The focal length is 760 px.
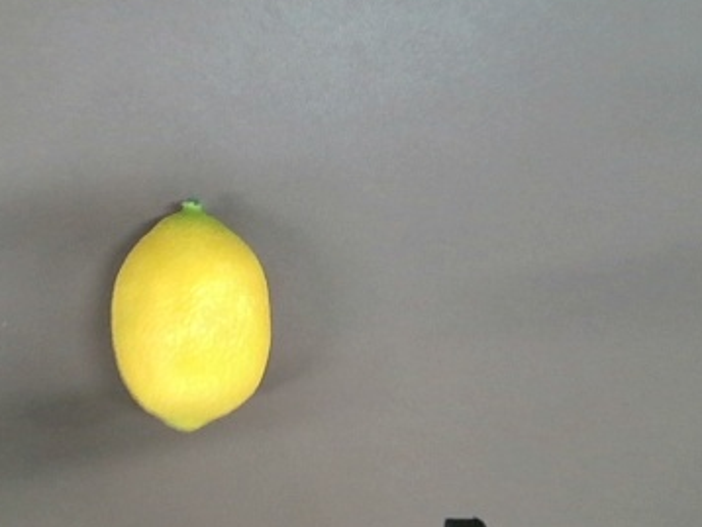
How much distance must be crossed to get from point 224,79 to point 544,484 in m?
0.233

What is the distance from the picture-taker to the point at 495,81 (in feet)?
1.044

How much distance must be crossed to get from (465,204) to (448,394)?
0.085 m

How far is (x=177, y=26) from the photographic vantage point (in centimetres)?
29.0

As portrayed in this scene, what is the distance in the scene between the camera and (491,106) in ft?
1.050

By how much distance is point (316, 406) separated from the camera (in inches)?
13.14

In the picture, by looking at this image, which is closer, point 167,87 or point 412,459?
point 167,87

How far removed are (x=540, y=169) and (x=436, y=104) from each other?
53 mm

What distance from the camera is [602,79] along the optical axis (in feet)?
1.068

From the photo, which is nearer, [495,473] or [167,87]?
[167,87]

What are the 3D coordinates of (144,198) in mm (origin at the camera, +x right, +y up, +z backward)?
(-84, 26, -301)

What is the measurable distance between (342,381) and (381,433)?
0.031m

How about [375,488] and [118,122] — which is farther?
[375,488]

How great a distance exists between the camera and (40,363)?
1.005 feet

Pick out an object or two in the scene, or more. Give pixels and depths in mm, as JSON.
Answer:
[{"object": "yellow lemon", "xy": [191, 318], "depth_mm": 264}]

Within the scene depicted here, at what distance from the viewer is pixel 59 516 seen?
1.053 ft

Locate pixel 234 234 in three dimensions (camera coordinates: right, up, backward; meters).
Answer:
(-0.046, 0.012, -0.293)

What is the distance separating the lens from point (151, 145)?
297mm
